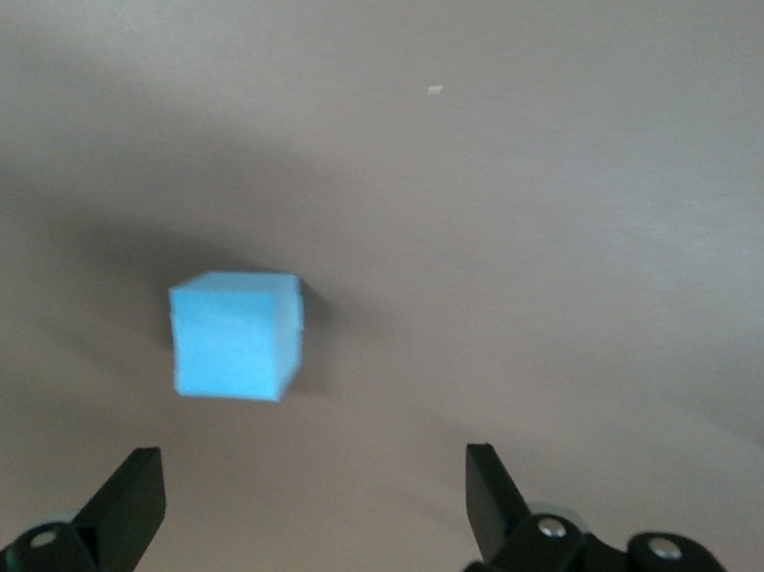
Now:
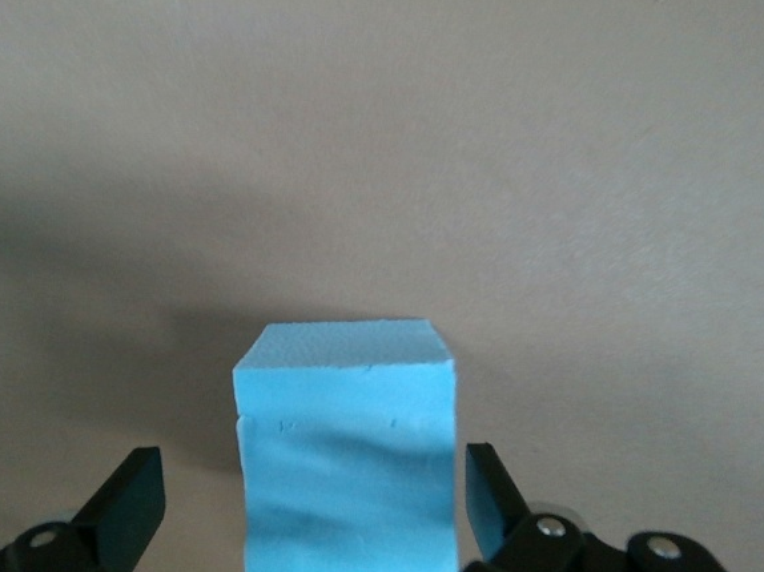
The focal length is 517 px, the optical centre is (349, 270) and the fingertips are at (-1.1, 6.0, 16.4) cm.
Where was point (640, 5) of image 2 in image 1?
[416, 97]
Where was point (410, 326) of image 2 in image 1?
[281, 277]
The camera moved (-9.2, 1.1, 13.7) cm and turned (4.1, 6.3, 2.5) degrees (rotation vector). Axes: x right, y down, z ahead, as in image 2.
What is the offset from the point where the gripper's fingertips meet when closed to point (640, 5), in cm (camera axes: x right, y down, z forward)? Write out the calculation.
In image 1: (416, 97)
Lens distortion: small
Without the rotation = (416, 97) rotated by (-4.1, -6.3, -2.5) degrees = (351, 137)
Disparity in x = 351 - 640 = -289 px
Pixels from centre = 351 - 349 = 2 px
Depth = (focal length · move right - pixels from centre · move ahead) / disparity = (517 · (-9.2) - 2 · 13.7) / (-289) = (-4756.4 - 27.4) / (-289) = -4783.8 / (-289) = 16.6 cm
Right of the camera ≈ 9.5 cm
Down from the camera ≈ -8.6 cm
Offset = (right, down, depth) - fingertips = (9.5, -8.6, 16.6) - (-1.1, 6.0, 16.4) = (10.6, -14.6, 0.2) cm
Between the fingers? no
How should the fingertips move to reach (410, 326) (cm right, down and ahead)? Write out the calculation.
In image 1: (281, 277)
Lens distortion: small
Without the rotation = (281, 277) rotated by (-4.1, -6.3, -2.5) degrees = (223, 319)
Disparity in x = 223 - 410 = -187 px
Pixels from centre = 223 - 349 = -126 px
Depth = (focal length · move right - pixels from centre · move ahead) / disparity = (517 · (-9.2) - (-126) · 13.7) / (-187) = (-4756.4 - (-1726.2)) / (-187) = -3030.2 / (-187) = 16.2 cm
Right of the camera = (x - centre x) · depth / focal length = (410 - 349) · 16.2 / 517 = 1.9 cm
Down from the camera = (y - centre y) · depth / focal length = (326 - 270) · 16.2 / 517 = 1.8 cm
Offset = (right, down, depth) - fingertips = (1.9, 1.8, 16.2) - (-1.1, 6.0, 16.4) = (3.0, -4.2, -0.2) cm
Between the fingers? no
